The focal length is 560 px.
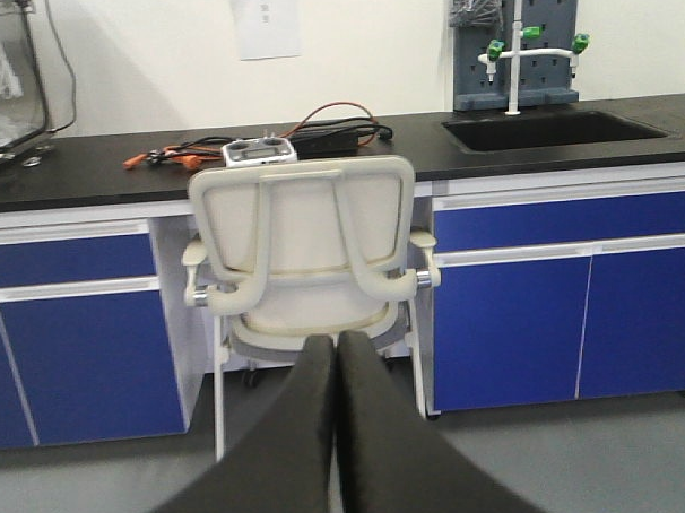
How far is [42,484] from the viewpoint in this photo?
1492 mm

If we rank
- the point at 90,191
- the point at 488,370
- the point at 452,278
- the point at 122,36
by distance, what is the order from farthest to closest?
the point at 122,36
the point at 488,370
the point at 452,278
the point at 90,191

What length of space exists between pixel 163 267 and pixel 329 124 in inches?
23.16

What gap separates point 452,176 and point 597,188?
13.57 inches

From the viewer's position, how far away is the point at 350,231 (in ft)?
3.587

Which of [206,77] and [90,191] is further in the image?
[206,77]

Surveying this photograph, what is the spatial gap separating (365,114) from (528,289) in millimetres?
837

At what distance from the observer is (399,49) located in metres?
1.830

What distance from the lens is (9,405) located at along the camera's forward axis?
144.5 centimetres

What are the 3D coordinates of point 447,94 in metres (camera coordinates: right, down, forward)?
(0.359, -0.558, 1.906)

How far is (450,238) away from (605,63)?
3.421 ft

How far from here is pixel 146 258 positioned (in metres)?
1.305

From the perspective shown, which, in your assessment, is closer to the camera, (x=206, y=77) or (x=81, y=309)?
(x=81, y=309)

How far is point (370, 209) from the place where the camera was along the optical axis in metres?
1.094

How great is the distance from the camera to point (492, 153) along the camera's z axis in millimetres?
1371

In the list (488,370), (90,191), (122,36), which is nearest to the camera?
(90,191)

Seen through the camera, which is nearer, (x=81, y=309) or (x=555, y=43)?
(x=81, y=309)

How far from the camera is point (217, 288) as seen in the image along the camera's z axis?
1.201 m

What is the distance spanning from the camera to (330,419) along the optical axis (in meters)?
0.088

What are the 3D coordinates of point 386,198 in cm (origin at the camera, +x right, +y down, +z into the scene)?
(8.5, -11.4, 108.9)

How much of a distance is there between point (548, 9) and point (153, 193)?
54.14 inches

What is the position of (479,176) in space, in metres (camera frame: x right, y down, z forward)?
(0.314, -0.183, 1.278)

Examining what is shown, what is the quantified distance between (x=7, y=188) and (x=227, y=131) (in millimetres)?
690
